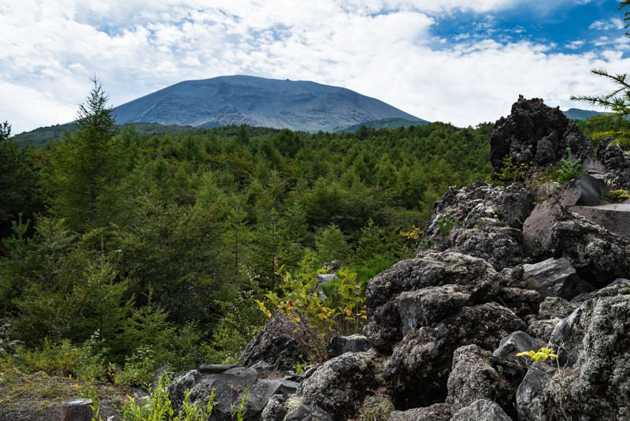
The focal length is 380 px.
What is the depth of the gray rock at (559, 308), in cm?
386.3
